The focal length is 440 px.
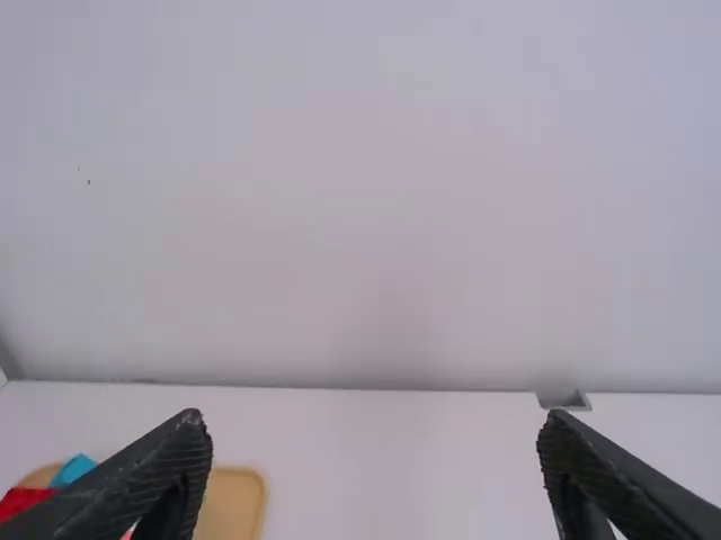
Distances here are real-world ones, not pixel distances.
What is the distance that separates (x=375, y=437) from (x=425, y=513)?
0.350 feet

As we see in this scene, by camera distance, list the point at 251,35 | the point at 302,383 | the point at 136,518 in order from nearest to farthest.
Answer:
1. the point at 136,518
2. the point at 251,35
3. the point at 302,383

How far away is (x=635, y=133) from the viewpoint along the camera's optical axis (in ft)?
1.465

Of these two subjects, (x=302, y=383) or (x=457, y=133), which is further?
(x=302, y=383)

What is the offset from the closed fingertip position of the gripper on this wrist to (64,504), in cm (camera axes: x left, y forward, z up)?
(4.1, -3.8, 0.4)

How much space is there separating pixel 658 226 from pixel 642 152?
93 mm

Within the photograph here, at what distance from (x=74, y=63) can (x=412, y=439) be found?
0.541 m

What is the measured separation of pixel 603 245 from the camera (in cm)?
50.8

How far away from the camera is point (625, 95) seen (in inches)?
16.90

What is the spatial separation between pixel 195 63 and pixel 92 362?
44.2 cm

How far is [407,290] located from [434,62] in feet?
0.841

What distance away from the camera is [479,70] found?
42.2 cm

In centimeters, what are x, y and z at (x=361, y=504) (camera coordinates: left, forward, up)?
(1.0, 45.5, -24.0)

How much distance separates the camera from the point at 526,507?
1.483ft

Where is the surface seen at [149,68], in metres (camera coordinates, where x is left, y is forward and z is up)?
(0.219, 0.431, 0.204)

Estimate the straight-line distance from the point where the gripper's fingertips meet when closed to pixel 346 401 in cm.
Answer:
50.0

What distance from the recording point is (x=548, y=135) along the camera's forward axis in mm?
450

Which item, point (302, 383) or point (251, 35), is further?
point (302, 383)

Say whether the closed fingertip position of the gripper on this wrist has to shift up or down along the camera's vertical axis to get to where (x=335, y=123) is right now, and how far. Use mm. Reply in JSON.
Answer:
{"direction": "up", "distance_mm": 190}

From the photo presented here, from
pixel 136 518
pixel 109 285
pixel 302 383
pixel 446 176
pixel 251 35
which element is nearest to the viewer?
pixel 136 518

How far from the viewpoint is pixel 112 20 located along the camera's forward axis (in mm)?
413

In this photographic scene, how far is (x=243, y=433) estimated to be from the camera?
52.9 centimetres

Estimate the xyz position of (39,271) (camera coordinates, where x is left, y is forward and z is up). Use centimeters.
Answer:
(41.6, 54.8, 0.3)

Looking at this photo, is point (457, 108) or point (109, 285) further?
point (109, 285)

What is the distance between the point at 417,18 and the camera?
1.321ft

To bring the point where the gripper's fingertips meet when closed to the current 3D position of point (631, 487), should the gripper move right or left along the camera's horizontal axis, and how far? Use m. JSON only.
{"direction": "right", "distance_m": 0.037}

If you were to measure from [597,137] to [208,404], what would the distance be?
55.4 cm
